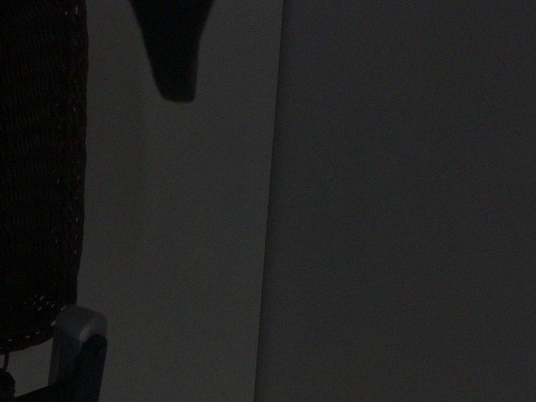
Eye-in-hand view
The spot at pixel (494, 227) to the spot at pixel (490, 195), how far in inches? 1.2 inches
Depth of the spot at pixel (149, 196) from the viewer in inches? 21.9 inches
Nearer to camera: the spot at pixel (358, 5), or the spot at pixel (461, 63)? The spot at pixel (461, 63)
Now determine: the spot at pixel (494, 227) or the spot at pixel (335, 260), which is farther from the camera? The spot at pixel (335, 260)
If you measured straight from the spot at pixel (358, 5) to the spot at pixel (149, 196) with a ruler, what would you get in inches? 13.2 inches
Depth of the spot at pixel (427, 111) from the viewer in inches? 22.5 inches
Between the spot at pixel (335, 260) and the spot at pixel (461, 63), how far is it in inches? 10.4 inches
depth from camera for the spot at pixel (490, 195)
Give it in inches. 20.7 inches
